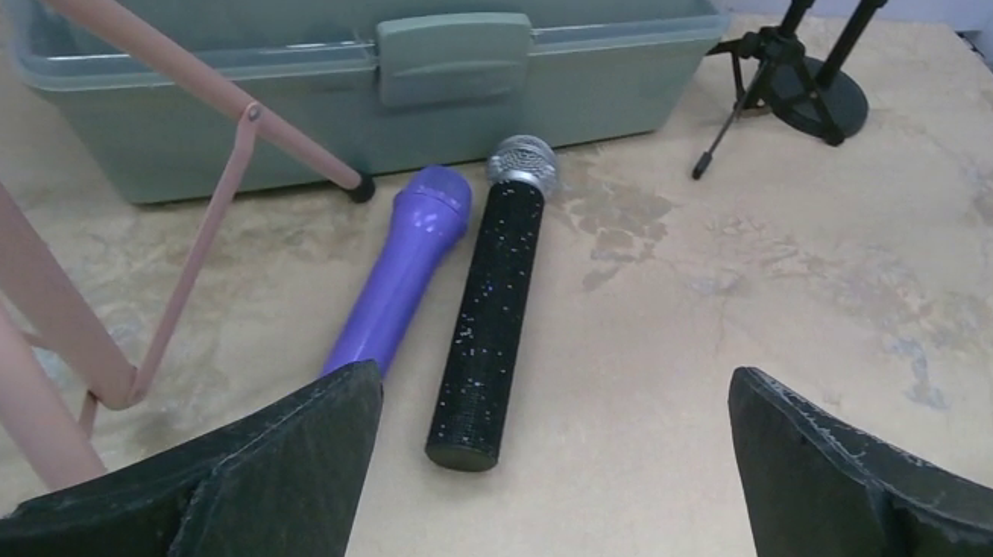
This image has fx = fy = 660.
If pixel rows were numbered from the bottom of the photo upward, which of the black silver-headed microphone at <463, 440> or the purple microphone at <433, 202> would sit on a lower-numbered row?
the black silver-headed microphone

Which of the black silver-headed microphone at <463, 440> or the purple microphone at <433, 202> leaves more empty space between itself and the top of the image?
the black silver-headed microphone

